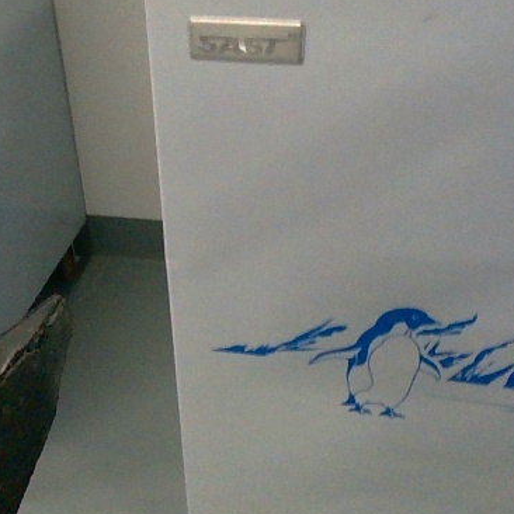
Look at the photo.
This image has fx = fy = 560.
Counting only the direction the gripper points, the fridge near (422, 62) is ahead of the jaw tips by 25 centimeters.
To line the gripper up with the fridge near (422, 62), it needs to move 10 centimeters to the right.
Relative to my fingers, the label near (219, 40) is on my left.
